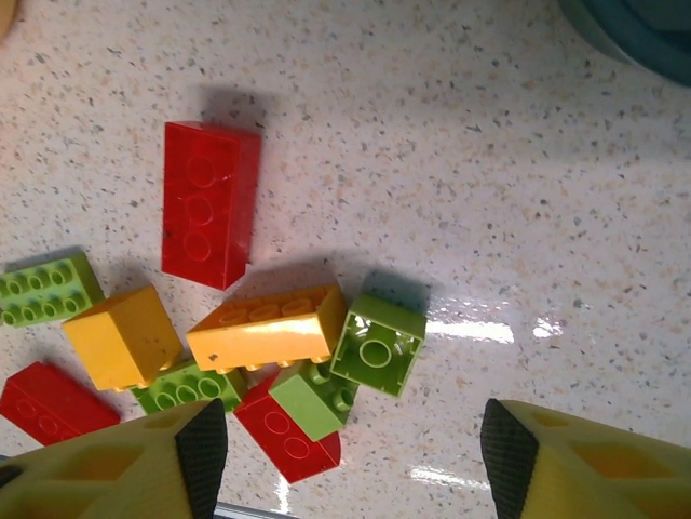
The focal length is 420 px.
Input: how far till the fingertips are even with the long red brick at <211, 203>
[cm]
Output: 9 cm
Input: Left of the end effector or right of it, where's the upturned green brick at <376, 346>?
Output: right
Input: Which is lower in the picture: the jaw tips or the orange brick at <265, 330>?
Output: the jaw tips
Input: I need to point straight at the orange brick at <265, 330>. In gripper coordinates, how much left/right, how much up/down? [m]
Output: left: 0.03 m / down: 0.03 m
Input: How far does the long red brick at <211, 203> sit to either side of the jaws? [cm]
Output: left: 6 cm
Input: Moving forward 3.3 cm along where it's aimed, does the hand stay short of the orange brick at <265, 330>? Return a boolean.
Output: true
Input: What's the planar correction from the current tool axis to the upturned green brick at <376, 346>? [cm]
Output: right: 1 cm / down: 4 cm
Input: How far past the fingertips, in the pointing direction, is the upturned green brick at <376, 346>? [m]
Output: 0.08 m
